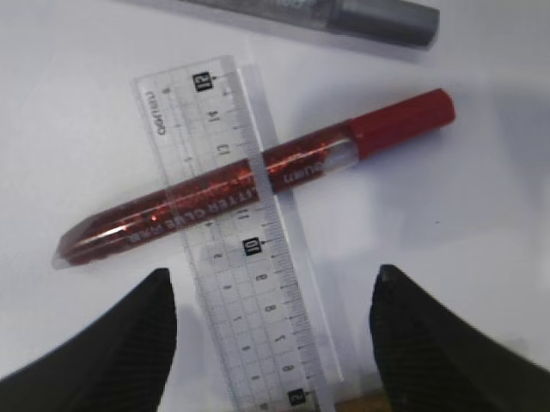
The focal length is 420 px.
How far left or right of the fingertips is the red glitter glue at (300, 160)? In millimetres, please.
right by 9
Please estimate how far the ruler at (249, 248) lies ahead of the gripper tips along its pointing axis. In millimetres, please. Number only.
11
Teleop check: in the wrist view, should I jog up or down to line up with the ruler at (249, 248), and how far? In millimetres, please.
up by 3
How far does the hand need to go straight ahead to be even with the red glitter glue at (300, 160)? In millimetres, please. Number only.
20
Based on the hand-eye camera, up or down to aim at the red glitter glue at (300, 160)?
up
